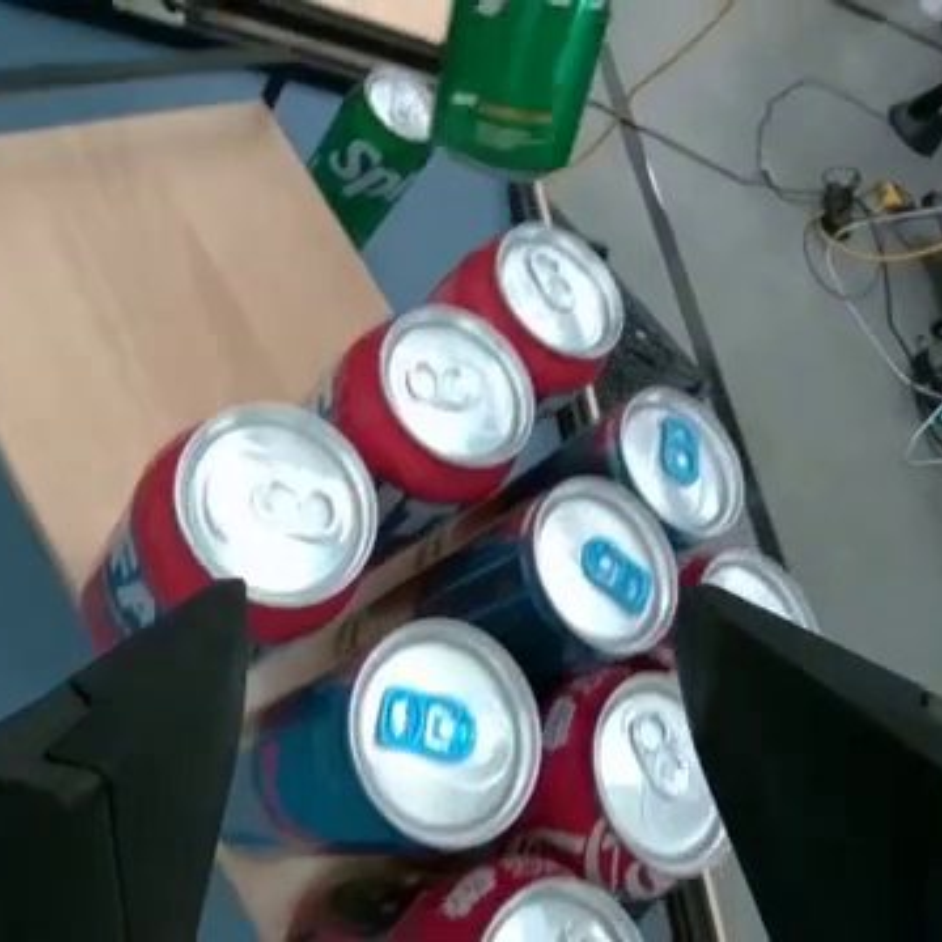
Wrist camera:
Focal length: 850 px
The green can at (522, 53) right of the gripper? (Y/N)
Y.
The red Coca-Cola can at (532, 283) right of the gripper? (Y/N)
Y.
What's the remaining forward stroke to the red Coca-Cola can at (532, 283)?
Approx. 201 mm.
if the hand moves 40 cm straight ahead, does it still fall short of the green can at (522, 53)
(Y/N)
N.
